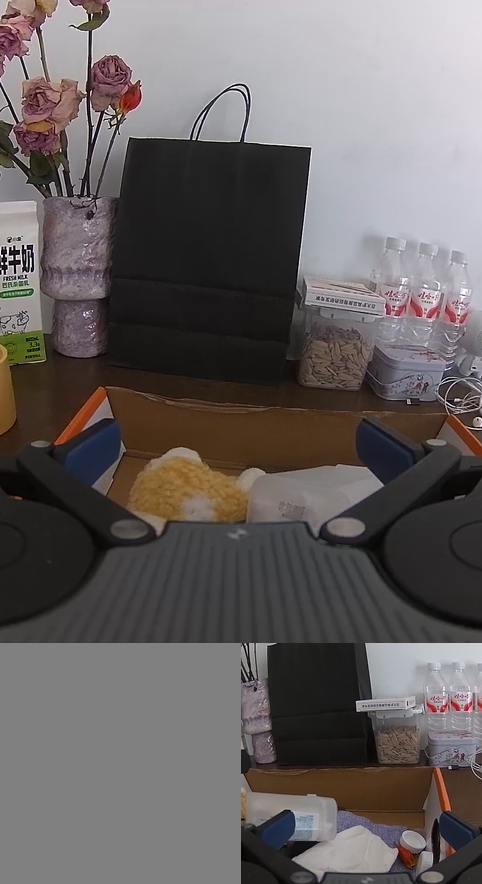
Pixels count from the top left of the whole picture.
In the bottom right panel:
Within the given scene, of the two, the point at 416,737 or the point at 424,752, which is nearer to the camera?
the point at 416,737

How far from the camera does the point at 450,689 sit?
482mm

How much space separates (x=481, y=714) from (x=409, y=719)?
0.193 meters

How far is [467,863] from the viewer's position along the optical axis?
2.35 inches

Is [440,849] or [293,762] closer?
[440,849]

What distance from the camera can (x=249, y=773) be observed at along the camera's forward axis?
0.356 metres

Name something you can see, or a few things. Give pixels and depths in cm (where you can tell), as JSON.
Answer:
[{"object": "open cardboard box", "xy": [337, 783], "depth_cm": 32.1}, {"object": "clear plastic bottle", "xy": [308, 813]}, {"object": "dried orange bud", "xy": [406, 855], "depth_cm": 21.1}, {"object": "bluish cloth", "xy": [355, 821], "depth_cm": 25.5}, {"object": "white tissue", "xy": [349, 852], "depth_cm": 19.6}]

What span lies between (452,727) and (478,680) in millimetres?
140

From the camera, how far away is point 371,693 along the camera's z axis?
1.737 ft

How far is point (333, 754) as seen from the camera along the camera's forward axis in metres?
0.531

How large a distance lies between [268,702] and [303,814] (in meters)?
0.471

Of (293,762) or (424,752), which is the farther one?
(293,762)

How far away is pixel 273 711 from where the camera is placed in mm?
544

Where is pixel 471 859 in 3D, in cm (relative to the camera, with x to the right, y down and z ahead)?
(3.6, 3.2, 6.2)

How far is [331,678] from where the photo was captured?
1.544 ft

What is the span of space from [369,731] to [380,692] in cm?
12.6

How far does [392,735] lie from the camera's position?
475 mm

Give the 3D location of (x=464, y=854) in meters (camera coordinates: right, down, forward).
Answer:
(0.035, 0.031, 0.065)
